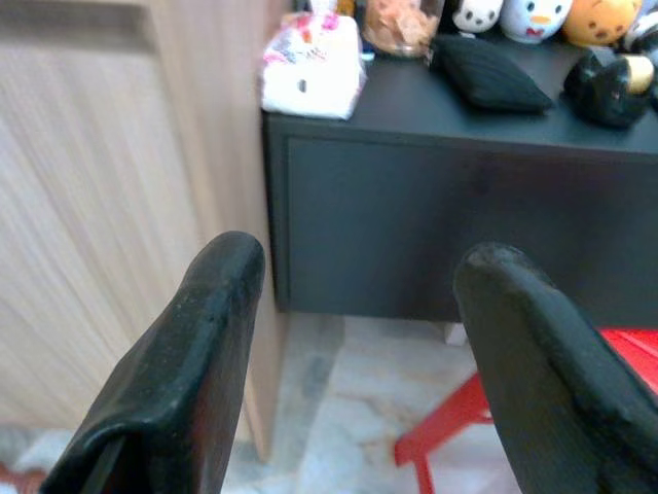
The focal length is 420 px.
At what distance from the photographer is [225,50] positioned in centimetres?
30.8

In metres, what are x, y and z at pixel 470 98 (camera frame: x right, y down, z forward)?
(0.162, -0.168, 0.485)

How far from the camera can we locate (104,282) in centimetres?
39.1

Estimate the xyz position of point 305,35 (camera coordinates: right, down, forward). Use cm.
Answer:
(-2.6, -21.9, 44.3)

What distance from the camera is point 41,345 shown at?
0.49 metres

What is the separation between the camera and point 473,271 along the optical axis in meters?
0.10

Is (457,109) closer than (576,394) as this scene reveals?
No

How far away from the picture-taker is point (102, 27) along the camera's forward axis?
22.1cm

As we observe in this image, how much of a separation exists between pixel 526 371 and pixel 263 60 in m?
0.42

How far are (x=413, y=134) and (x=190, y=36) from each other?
0.894 ft

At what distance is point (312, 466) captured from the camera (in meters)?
0.71

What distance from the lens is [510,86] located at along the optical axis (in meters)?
0.50

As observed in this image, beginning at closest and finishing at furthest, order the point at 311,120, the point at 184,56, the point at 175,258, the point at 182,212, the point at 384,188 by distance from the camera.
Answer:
the point at 184,56 → the point at 182,212 → the point at 175,258 → the point at 311,120 → the point at 384,188

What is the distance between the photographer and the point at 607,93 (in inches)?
19.35

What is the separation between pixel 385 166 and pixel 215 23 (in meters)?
0.25

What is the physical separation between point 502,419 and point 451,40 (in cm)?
60.1

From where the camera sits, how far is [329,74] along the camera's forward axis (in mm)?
414

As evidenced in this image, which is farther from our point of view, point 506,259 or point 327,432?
point 327,432

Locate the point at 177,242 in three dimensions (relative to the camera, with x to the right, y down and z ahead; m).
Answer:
(-0.126, 0.000, 0.342)

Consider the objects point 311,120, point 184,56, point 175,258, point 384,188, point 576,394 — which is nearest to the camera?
point 576,394

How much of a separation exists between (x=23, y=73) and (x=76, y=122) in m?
0.04

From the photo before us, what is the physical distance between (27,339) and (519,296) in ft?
1.88

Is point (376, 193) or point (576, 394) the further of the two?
point (376, 193)
